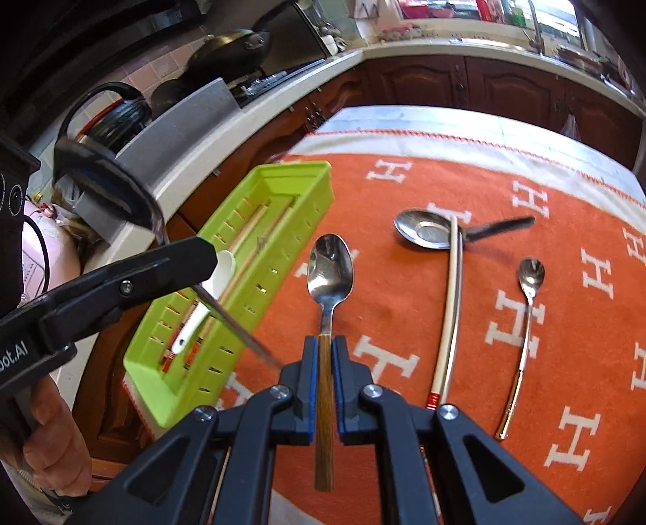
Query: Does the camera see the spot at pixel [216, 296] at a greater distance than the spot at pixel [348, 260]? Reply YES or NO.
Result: YES
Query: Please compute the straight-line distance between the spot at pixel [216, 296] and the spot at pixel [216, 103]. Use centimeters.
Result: 36.4 centimetres or so.
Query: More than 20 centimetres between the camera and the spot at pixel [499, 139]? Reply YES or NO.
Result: YES
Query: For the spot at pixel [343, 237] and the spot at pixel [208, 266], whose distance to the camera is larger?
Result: the spot at pixel [343, 237]
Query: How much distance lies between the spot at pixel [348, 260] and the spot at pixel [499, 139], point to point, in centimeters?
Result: It comes to 32.7 centimetres.
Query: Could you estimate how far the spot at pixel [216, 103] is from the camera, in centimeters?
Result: The depth is 33.9 centimetres.
